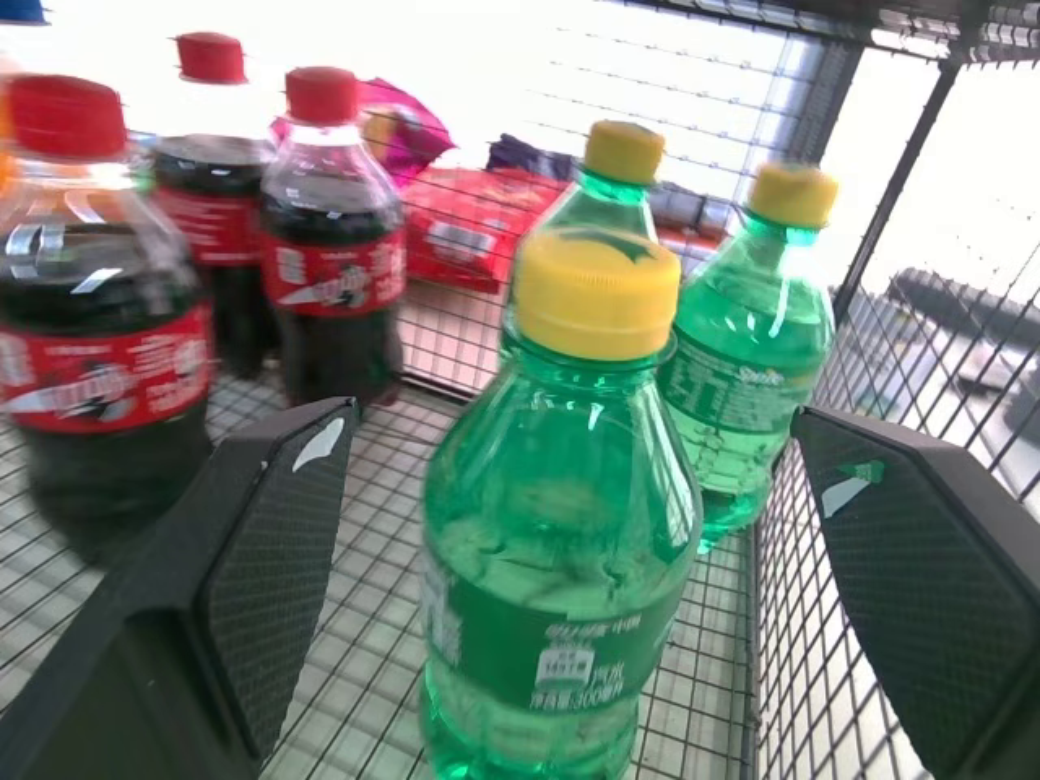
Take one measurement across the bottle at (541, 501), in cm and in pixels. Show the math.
True span ≈ 5.6 cm
Edges: (424, 499), (699, 504)
Span in pixels = sqrt((699 - 424)^2 + (504 - 499)^2) = 275 px
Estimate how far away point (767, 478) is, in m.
0.274
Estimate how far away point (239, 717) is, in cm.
6.3
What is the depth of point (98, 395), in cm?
18.7
